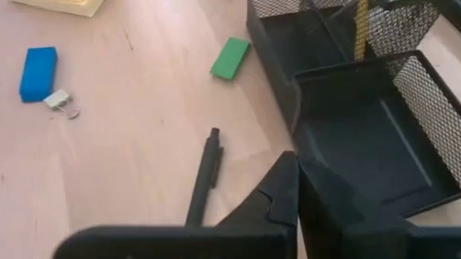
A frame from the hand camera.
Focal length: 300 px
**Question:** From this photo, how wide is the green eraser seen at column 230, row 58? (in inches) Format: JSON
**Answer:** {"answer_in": 0.9}

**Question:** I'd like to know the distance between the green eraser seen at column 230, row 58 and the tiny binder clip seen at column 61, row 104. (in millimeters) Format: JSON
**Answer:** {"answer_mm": 135}

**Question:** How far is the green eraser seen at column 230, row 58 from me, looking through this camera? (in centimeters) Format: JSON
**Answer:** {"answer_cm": 26.0}

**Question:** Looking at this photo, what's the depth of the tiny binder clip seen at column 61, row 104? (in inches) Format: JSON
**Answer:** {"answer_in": 8.9}

